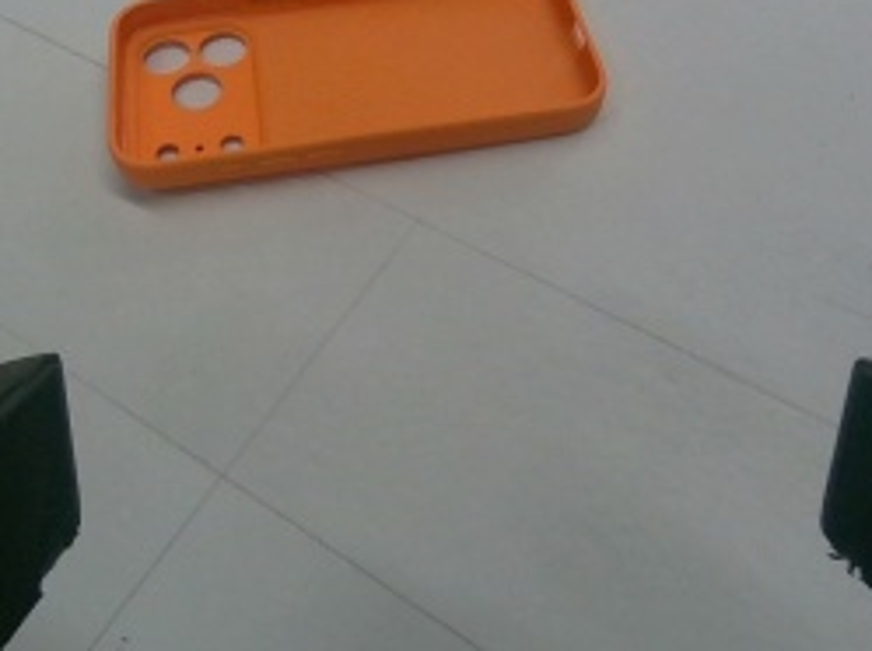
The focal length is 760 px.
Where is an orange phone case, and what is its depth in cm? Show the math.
Pixel: (323, 71)
Edge pixels: (111, 99), (590, 39)
Apparent size = √((590 - 111)² + (99 - 39)²) = 483 px
Physical size ≈ 15.8 cm
Distance = focal length × physical size / apparent size = 760 × 15.8 / 483 = 24.9 cm
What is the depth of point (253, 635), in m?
0.18
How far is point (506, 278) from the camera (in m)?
0.22
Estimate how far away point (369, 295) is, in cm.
21.6
